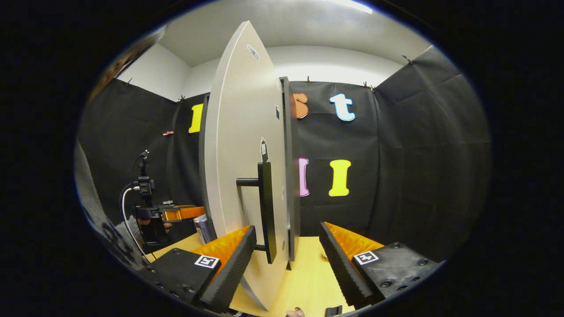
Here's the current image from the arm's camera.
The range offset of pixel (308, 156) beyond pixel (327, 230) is eighty-five centimetres.
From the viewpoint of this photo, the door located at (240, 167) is seventeen centimetres away.
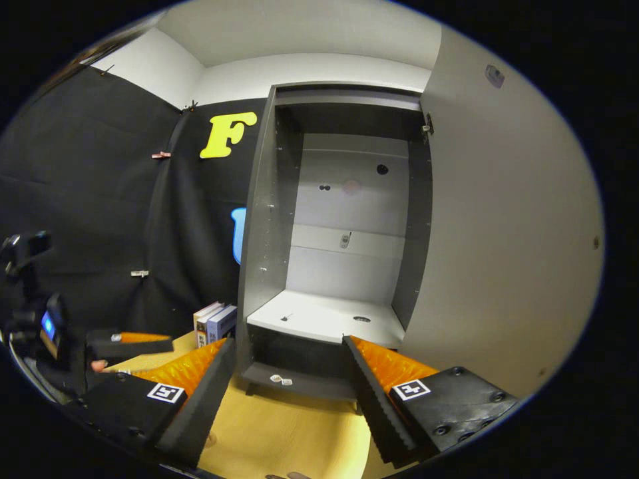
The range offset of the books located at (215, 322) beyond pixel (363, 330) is eight centimetres.
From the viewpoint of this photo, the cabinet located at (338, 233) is sixty-three centimetres away.
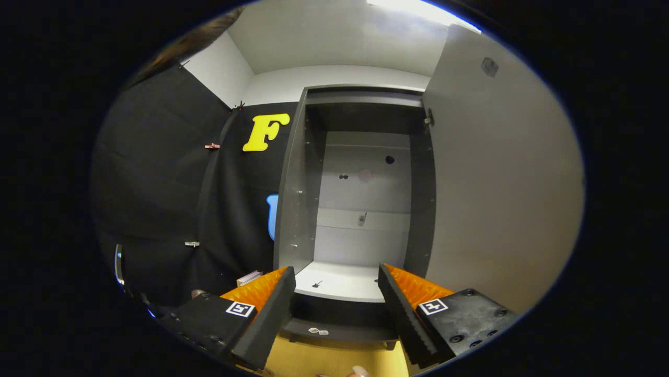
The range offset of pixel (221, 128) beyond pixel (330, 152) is twenty-six centimetres.
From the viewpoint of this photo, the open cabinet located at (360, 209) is fifty-nine centimetres away.
